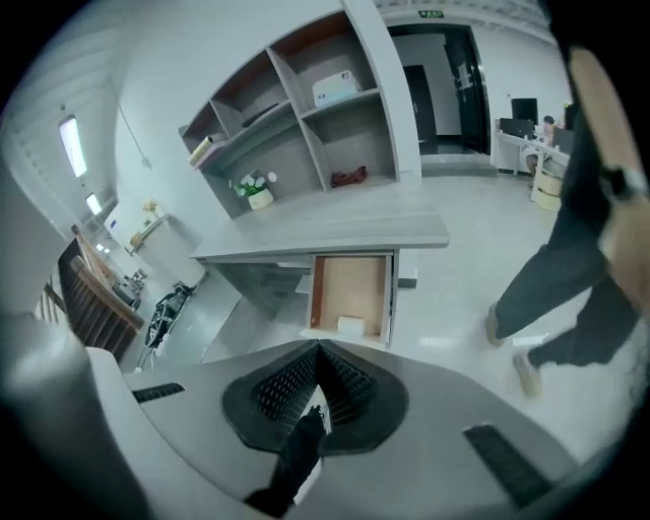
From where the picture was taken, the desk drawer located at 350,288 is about 38.4 centimeters away.
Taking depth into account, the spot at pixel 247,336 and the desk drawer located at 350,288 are 93.3 centimeters apart.
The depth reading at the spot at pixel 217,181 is 68.6 centimeters.
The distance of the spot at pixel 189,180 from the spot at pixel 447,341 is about 190.9 centimeters.
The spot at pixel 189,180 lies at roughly 80.4 centimeters from the camera.
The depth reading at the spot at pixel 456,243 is 105.2 centimeters.
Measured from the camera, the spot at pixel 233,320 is 86.3 centimeters away.
